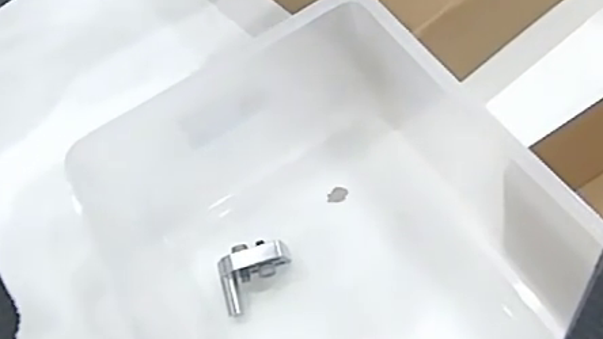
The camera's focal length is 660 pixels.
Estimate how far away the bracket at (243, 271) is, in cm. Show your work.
Physical span: about 4.2 cm
Edges: (223, 294), (272, 240)
Apparent span = sqrt((272 - 223)^2 + (294 - 240)^2) = 73 px
Distance from the camera = focal length * physical span / apparent span = 660 * 4.2 / 73 = 38.0 cm
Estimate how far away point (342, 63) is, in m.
0.411
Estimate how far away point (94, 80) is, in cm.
51.9
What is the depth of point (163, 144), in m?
0.389
